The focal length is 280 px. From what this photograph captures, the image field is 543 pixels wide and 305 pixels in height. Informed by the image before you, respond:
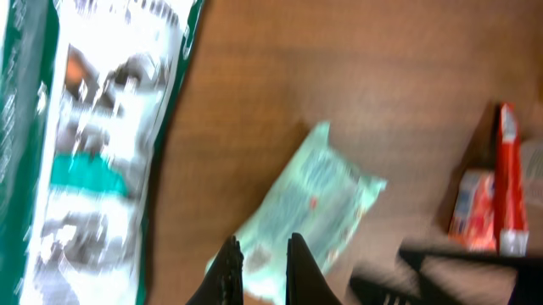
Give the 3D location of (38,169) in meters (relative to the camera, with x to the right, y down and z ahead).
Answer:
(-0.124, 0.009, 0.144)

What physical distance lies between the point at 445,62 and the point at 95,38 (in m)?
0.26

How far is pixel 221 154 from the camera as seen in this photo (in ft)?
0.61

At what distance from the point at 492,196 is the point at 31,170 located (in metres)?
0.35

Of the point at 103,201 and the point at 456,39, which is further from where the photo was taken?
the point at 456,39

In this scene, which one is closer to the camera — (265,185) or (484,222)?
(265,185)

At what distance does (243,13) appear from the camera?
0.567 feet

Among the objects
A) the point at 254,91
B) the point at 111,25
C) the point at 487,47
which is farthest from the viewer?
the point at 487,47

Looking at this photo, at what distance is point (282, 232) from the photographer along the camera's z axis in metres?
0.18

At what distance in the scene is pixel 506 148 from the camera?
0.25 meters

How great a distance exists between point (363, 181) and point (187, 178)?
0.12 meters

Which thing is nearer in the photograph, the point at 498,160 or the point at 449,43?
the point at 449,43

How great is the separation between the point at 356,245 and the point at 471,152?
0.15 metres

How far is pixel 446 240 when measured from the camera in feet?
0.93

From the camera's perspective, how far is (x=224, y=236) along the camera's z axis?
0.20 meters

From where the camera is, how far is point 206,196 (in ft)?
0.62

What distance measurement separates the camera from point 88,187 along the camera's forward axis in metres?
0.15

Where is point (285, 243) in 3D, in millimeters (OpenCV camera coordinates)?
(9, 59, 181)

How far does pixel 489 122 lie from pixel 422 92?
0.10m

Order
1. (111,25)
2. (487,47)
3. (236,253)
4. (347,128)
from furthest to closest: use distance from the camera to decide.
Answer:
(487,47), (347,128), (111,25), (236,253)

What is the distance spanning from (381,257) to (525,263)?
125mm

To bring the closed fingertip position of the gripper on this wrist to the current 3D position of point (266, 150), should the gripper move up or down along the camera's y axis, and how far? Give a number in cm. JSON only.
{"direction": "up", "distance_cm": 3.6}

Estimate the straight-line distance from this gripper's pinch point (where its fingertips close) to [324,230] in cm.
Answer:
10.4

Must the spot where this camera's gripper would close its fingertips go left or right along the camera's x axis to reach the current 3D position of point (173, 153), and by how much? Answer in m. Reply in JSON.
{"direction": "left", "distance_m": 0.062}

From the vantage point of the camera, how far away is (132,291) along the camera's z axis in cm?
17.1

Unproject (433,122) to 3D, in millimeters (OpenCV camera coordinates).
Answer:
(143, -28, 243)

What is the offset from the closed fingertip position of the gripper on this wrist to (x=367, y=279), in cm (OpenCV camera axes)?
(4.9, 3.0, 4.2)
